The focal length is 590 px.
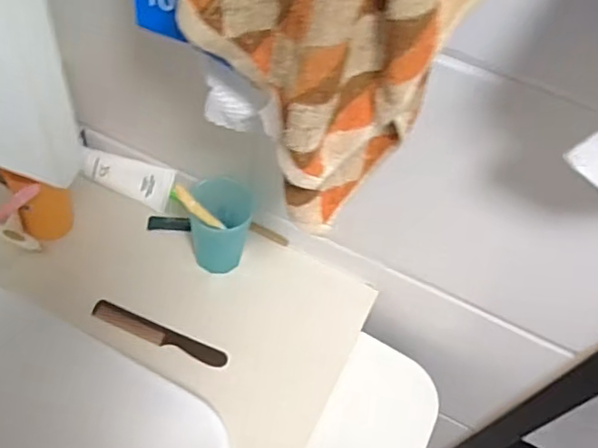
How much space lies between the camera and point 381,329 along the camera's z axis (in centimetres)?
85.1

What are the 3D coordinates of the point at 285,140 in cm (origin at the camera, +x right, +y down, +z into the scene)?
(-1.1, -5.6, 39.9)

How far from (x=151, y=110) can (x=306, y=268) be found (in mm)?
283

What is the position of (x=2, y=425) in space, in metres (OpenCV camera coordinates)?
(-0.324, 0.220, 0.600)

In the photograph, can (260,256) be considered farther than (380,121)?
Yes

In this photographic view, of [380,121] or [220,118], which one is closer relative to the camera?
[380,121]

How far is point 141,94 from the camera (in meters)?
0.725

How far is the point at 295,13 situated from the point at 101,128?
48.7 cm

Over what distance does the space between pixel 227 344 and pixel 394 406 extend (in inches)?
8.91

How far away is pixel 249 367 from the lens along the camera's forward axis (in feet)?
2.241

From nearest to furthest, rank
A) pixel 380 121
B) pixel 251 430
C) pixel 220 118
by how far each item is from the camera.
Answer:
pixel 380 121, pixel 220 118, pixel 251 430

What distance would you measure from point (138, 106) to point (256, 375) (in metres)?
0.366

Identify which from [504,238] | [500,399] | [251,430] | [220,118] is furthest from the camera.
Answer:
[500,399]

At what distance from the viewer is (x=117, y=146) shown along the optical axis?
2.537ft

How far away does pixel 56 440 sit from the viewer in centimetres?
60.3

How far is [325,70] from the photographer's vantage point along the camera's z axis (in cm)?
35.2

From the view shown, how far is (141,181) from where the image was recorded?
780mm

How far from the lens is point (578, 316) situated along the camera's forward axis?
2.411 feet

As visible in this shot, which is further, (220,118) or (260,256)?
(260,256)

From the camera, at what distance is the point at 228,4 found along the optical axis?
0.356 metres

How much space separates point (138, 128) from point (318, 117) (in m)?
0.440

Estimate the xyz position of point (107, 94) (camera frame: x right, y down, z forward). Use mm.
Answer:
(-238, -159, 713)

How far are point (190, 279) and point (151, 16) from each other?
37.8cm
